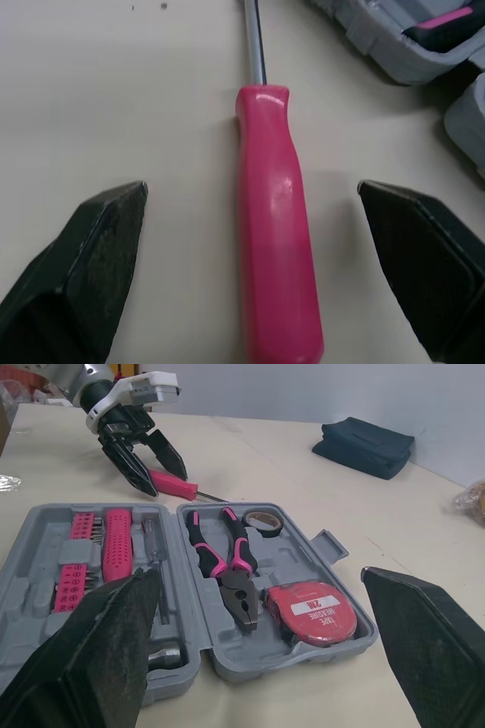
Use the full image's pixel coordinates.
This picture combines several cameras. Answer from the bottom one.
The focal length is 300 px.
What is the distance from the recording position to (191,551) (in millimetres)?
260

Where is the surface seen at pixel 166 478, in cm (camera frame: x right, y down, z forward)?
(-9.2, -8.3, 36.5)

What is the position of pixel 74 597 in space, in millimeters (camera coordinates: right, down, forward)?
(-113, 34, 199)

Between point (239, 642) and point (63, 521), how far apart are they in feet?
0.667

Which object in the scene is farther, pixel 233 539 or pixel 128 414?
pixel 128 414

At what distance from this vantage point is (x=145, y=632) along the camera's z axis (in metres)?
0.085

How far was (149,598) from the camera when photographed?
91 millimetres

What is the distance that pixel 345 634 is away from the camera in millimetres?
206

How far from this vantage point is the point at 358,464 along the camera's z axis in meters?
0.569

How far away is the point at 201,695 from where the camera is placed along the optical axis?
0.174m

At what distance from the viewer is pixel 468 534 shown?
1.370 ft

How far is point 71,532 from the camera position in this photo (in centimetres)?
25.5

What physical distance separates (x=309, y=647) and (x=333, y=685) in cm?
2.7

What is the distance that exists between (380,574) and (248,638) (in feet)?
0.442

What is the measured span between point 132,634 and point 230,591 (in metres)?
0.155

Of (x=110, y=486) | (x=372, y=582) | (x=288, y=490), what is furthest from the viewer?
(x=288, y=490)

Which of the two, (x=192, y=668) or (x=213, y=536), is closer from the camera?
(x=192, y=668)
